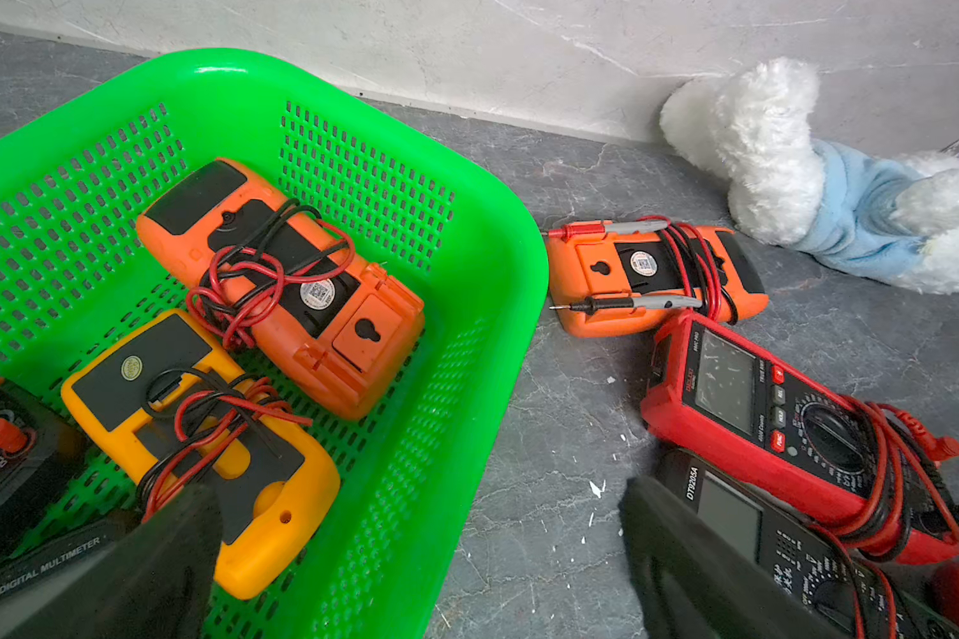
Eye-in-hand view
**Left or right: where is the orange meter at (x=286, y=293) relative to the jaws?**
In the photo, the orange meter at (x=286, y=293) is found to the left of the gripper.

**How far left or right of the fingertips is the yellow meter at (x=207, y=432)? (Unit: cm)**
The lateral move that lines the hand up with the yellow meter at (x=207, y=432) is 10.0 centimeters to the left.

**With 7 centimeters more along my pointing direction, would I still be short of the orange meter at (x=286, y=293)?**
Yes.

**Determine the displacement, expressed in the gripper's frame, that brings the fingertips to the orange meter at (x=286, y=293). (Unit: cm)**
In the end effector's frame, the offset from the fingertips to the orange meter at (x=286, y=293) is 7.6 centimeters to the left, 3.5 centimeters down and 15.0 centimeters forward.

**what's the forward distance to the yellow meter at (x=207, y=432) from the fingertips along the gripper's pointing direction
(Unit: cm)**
Along the gripper's pointing direction, the yellow meter at (x=207, y=432) lies ahead of the fingertips by 8.4 centimeters.

